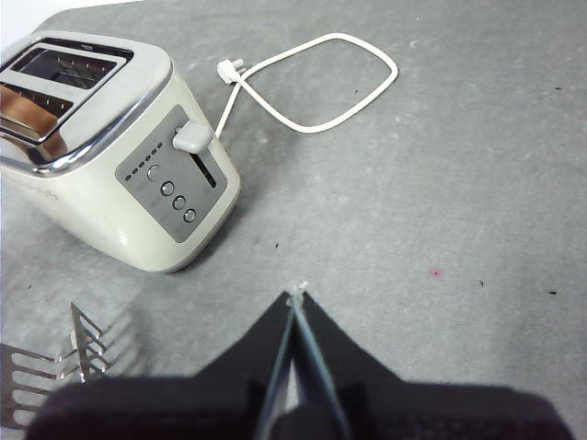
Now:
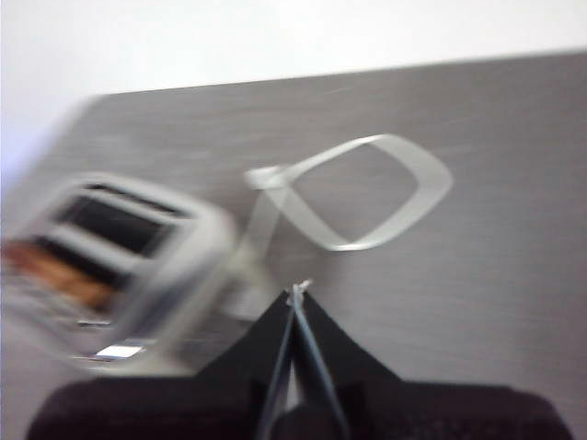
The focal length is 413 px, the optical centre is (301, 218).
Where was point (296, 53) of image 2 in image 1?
out of view
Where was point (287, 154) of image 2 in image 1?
[256, 51]
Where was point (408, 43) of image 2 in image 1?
out of view
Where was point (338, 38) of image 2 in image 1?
out of view
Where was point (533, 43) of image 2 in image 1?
out of view
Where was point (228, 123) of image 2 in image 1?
[200, 26]
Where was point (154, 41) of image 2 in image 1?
out of view
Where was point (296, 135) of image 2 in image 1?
[267, 34]
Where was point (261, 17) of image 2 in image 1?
out of view
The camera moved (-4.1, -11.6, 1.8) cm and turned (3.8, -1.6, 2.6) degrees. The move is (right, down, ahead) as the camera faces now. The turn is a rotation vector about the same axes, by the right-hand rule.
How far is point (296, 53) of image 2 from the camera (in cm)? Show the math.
Match in image 1: out of view, so can't triangulate
Depth by eye ~ 75.5 cm
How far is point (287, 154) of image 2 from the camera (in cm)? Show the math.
Match in image 1: (256, 51)
Lens distortion: small
Corrected for the turn = (256, 51) rotated by (-3.8, 1.6, -2.6) degrees = (262, 84)
Disparity in y = 84 - 154 = -70 px
Pixels from centre = 84 - 218 = -134 px
Depth = (focal length * move down - pixels from centre * move ahead) / disparity = (413 * (-11.6) - (-134) * 1.8) / (-70) = (-4790.8 - (-241.2)) / (-70) = -4549.6 / (-70) = 65.0 cm
